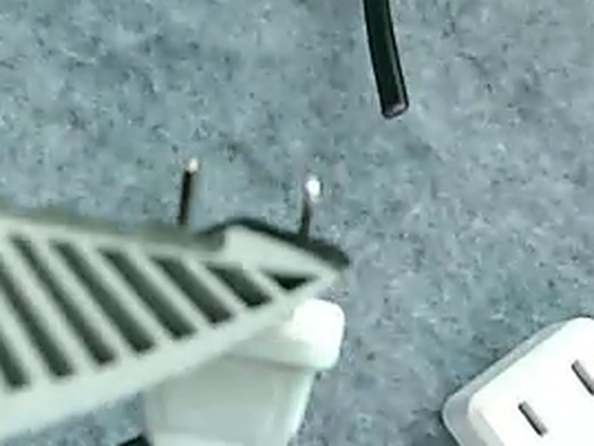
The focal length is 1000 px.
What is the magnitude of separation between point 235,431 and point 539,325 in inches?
4.49

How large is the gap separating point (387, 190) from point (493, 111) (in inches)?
1.25

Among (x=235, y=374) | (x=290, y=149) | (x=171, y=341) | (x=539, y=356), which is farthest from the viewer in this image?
(x=290, y=149)

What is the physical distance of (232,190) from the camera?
221 millimetres

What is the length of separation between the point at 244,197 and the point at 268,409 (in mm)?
111

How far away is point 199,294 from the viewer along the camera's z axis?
3.44 inches

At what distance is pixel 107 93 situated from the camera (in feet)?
0.749

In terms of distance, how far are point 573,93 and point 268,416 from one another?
0.480ft

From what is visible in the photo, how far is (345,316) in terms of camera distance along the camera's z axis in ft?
0.693

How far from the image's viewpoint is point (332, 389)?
0.206m

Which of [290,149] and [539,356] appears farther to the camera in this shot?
[290,149]

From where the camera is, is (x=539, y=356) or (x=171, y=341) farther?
(x=539, y=356)

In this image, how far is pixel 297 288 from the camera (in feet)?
0.299

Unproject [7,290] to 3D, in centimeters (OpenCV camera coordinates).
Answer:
(-2.3, 0.5, 8.0)

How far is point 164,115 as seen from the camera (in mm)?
227

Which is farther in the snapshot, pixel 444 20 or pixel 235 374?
pixel 444 20

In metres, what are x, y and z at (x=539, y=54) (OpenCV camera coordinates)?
(0.057, -0.039, 0.237)

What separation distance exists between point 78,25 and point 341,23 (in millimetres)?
61

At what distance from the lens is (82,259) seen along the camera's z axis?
0.085 metres

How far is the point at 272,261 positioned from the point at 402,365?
121 millimetres

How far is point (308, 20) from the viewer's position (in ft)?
0.779

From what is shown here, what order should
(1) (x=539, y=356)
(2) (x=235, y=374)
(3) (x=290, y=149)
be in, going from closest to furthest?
(2) (x=235, y=374), (1) (x=539, y=356), (3) (x=290, y=149)

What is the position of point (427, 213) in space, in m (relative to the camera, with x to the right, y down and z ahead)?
(0.029, -0.002, 0.220)
